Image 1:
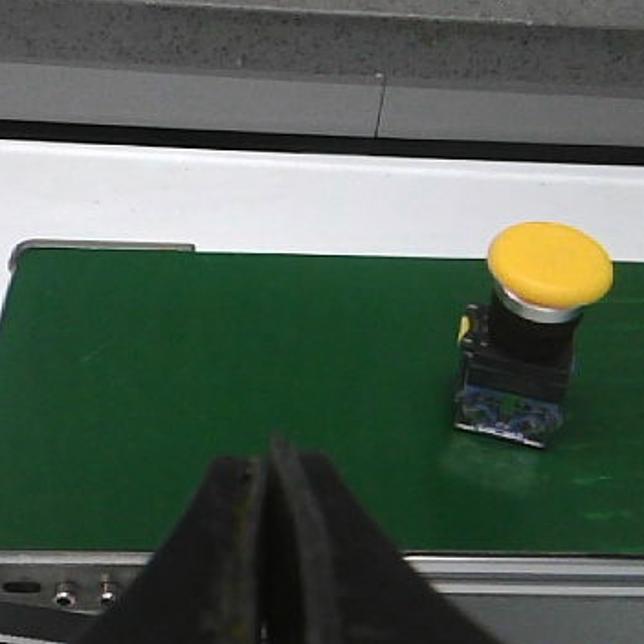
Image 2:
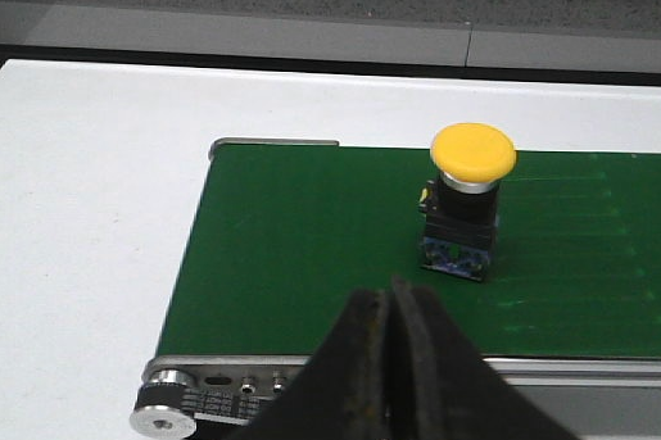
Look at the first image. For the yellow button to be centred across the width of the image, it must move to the left.
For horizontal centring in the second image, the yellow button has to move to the left.
